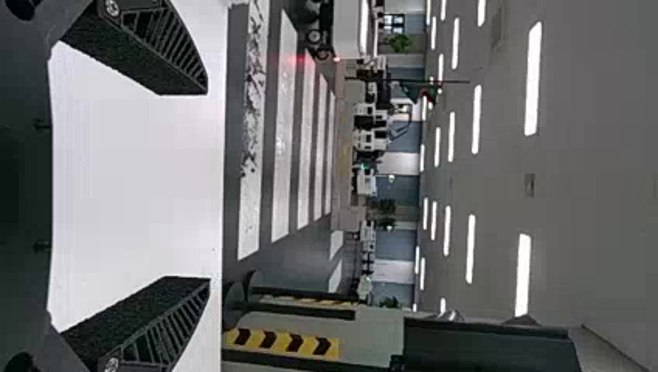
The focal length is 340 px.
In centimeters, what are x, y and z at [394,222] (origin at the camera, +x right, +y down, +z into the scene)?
(226.5, 141.8, 1260.9)

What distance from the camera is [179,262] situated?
1.682ft

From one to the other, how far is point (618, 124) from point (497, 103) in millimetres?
2876

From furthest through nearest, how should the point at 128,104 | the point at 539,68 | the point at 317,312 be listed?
the point at 539,68, the point at 317,312, the point at 128,104

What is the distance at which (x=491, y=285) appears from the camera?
16.316ft

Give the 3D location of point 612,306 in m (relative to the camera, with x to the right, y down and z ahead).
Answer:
(2.005, 0.879, 2.412)

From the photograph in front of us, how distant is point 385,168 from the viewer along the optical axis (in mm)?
12649

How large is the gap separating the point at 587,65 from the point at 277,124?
2.775 metres

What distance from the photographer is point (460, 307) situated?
6.699 m

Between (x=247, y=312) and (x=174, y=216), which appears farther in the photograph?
(x=247, y=312)

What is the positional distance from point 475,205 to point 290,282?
3.765 m

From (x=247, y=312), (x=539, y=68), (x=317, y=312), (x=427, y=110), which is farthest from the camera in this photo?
(x=427, y=110)

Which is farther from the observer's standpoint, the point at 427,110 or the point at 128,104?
the point at 427,110

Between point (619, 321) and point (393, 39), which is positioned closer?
point (619, 321)

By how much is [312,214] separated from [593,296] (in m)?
3.405

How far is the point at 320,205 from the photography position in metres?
5.558

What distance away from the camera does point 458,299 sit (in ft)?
22.405

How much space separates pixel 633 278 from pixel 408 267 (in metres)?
10.623

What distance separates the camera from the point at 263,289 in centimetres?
273.4

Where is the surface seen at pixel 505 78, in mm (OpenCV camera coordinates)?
(2479, -1547, 4864)

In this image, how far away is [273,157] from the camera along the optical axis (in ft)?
10.403

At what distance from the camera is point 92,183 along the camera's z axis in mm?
354

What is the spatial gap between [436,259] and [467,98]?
466.9 centimetres
